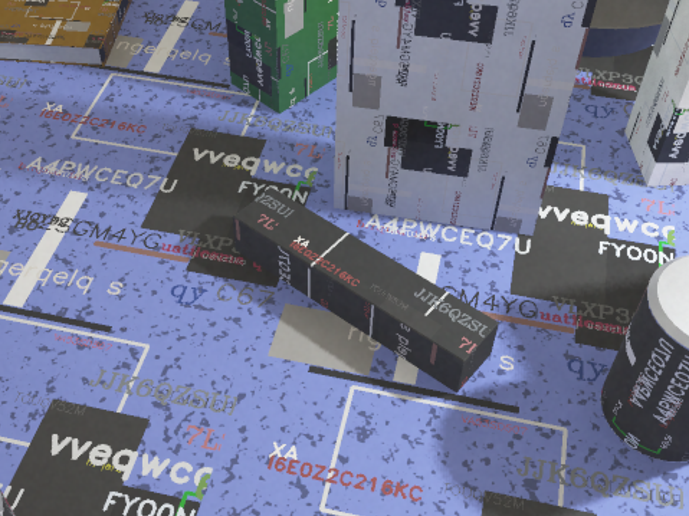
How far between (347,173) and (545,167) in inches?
5.44

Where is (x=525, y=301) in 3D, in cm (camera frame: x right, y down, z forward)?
(12.5, 3.0, 61.6)

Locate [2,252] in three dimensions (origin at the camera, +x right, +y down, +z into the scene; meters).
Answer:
(-0.246, -0.004, 0.633)

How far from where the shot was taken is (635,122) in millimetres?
718

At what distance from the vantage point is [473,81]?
568mm

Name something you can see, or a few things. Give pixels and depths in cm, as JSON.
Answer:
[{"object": "book", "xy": [59, 3], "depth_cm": 81.3}, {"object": "box", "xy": [366, 288], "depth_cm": 57.4}]

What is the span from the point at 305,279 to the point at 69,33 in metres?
0.35

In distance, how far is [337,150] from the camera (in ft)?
2.06

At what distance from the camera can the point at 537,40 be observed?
0.54 meters

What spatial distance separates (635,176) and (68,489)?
477mm

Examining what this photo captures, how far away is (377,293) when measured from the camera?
0.57 m

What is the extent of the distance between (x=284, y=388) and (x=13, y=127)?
0.34 meters

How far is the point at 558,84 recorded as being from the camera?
0.56 metres

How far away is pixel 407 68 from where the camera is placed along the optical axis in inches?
22.39

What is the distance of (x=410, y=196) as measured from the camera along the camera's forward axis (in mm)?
649
